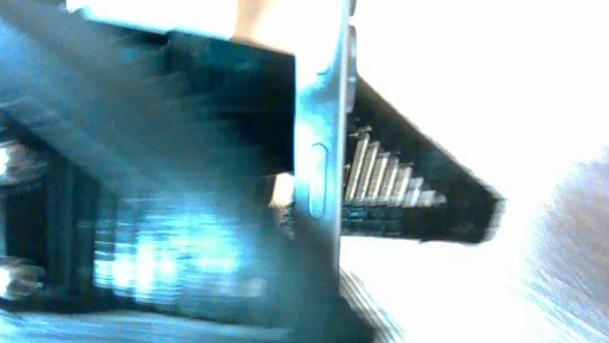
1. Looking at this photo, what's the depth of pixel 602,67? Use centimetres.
~12.9 cm
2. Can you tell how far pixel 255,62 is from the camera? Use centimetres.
~10.6 cm
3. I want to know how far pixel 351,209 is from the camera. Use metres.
~0.131 m
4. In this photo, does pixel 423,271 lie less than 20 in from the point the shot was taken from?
yes
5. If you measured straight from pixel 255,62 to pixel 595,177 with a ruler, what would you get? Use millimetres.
~118 mm
